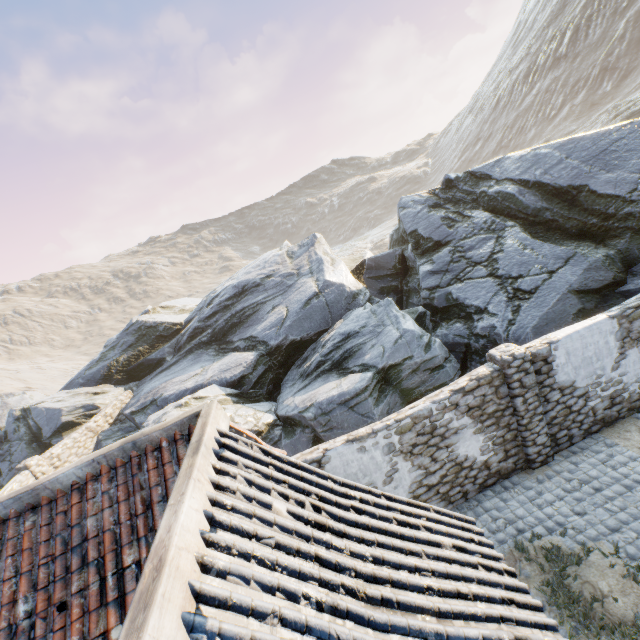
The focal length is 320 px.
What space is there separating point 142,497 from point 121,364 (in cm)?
2174

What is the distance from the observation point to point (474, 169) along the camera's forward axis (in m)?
15.8

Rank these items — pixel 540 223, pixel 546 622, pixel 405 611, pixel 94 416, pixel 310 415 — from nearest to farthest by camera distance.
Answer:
1. pixel 405 611
2. pixel 546 622
3. pixel 310 415
4. pixel 540 223
5. pixel 94 416

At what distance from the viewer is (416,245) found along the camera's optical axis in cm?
1638

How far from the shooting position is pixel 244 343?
56.1 ft

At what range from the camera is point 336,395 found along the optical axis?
10914 mm

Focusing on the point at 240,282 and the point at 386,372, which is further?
the point at 240,282

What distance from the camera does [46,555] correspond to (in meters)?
3.50

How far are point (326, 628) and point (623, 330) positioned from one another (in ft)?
31.2

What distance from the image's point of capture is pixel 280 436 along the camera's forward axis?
12516 millimetres

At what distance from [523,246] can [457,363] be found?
196 inches

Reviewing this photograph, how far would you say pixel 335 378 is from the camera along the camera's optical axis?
40.6 ft

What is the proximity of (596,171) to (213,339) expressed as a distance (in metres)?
19.7

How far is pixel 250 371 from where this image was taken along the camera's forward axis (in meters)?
14.6

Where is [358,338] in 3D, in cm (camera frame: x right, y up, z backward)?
(159, -76, -1319)

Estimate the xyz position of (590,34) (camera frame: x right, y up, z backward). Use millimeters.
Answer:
(49583, 52332, -58656)

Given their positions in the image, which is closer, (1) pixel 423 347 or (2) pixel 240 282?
(1) pixel 423 347

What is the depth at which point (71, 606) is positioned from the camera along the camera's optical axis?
322cm

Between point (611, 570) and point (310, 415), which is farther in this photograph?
point (310, 415)

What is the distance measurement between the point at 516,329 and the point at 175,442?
10.4 m

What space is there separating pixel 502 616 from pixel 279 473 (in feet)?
8.32

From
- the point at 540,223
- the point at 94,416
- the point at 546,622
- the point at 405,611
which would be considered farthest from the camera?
the point at 94,416

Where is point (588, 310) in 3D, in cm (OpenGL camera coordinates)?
(863, 31, -1029)
